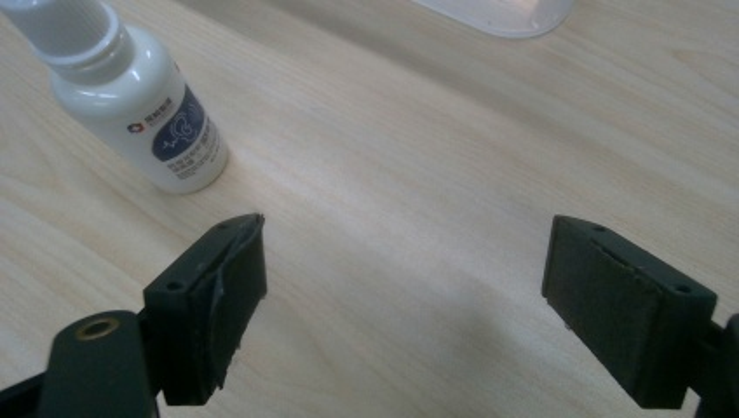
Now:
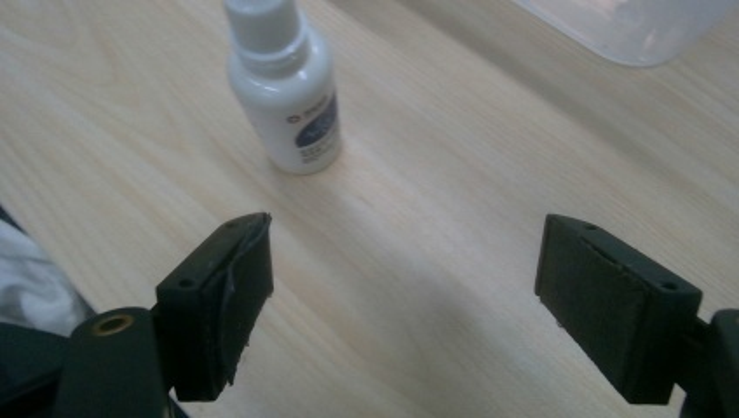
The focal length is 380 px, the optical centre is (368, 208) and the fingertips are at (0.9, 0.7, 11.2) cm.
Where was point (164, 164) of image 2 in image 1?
[37, 204]
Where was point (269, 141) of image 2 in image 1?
[129, 160]
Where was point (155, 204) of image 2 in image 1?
[27, 248]
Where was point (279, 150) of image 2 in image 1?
[147, 168]
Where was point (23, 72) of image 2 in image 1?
out of view
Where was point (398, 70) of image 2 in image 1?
[284, 73]
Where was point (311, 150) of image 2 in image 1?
[180, 163]
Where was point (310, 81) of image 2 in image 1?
[144, 81]
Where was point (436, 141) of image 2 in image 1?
[328, 139]
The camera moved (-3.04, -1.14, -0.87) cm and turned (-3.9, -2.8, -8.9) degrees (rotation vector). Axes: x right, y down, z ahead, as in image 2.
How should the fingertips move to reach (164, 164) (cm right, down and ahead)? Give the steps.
Match in image 1: (37, 204)
Lens distortion: small
With the camera's turn undone = (37, 204) rotated by (3.9, 2.8, 8.9) degrees = (72, 131)
Shift in x = 72 - 164 = -92 px
Pixels from centre = 72 - 368 = -296 px
Depth = (focal length * move right - pixels from centre * move ahead) / shift = (380 * (-3.04) - (-296) * (-0.87)) / (-92) = (-1155.2 - 257.52) / (-92) = -1412.72 / (-92) = 15.4 cm
Right of the camera = (x - centre x) * depth / focal length = (164 - 368) * 15.4 / 380 = -8.3 cm
Down from the camera = (y - centre y) * depth / focal length = (164 - 208) * 15.4 / 380 = -1.8 cm
Offset = (right, down, depth) - fingertips = (-8.3, -1.8, 15.4) - (0.9, 0.7, 11.2) = (-9.2, -2.5, 4.2) cm
Between the fingers? no
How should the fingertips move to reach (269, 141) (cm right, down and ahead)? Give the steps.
Match in image 1: (129, 160)
Lens distortion: small
With the camera's turn undone = (129, 160) rotated by (3.9, 2.8, 8.9) degrees = (163, 101)
Shift in x = 163 - 269 = -106 px
Pixels from centre = 163 - 368 = -205 px
Depth = (focal length * move right - pixels from centre * move ahead) / shift = (380 * (-3.04) - (-205) * (-0.87)) / (-106) = (-1155.2 - 178.35) / (-106) = -1333.55 / (-106) = 12.6 cm
Right of the camera = (x - centre x) * depth / focal length = (269 - 368) * 12.6 / 380 = -3.3 cm
Down from the camera = (y - centre y) * depth / focal length = (141 - 208) * 12.6 / 380 = -2.2 cm
Offset = (right, down, depth) - fingertips = (-3.3, -2.2, 12.6) - (0.9, 0.7, 11.2) = (-4.2, -2.9, 1.4) cm
Between the fingers? no
